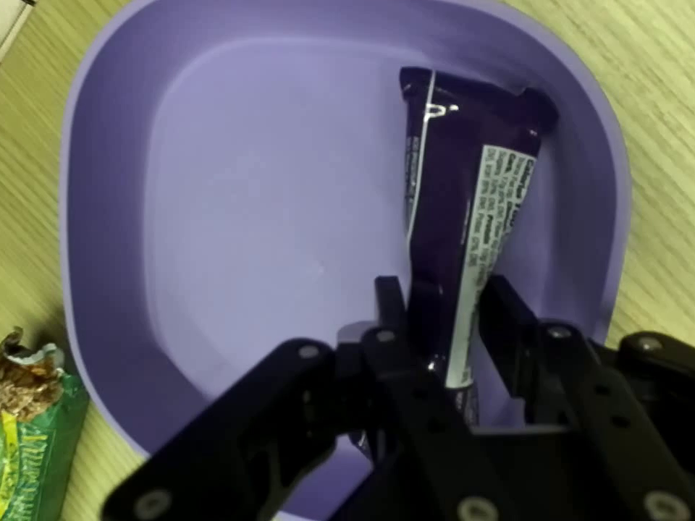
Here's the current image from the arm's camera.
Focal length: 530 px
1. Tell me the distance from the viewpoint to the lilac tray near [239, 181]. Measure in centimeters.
20.1
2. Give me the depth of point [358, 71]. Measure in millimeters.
178
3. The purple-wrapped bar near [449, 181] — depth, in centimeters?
13.8
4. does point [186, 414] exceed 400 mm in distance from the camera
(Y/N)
N
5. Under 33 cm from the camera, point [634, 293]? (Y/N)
Y
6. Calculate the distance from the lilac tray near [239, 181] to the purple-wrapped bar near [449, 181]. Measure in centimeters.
9.3
